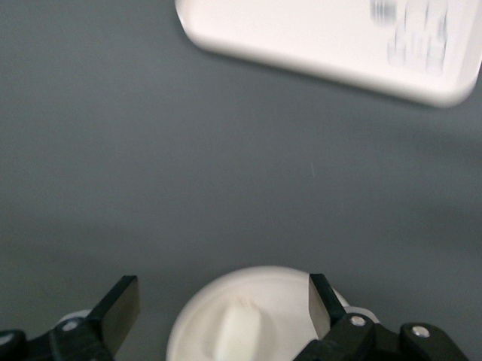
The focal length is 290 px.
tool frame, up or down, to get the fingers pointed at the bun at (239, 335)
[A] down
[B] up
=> [A] down
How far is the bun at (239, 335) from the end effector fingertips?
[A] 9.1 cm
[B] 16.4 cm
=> [B] 16.4 cm
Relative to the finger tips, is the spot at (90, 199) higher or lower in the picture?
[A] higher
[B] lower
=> [A] higher
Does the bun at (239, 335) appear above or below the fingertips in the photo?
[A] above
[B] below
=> [B] below
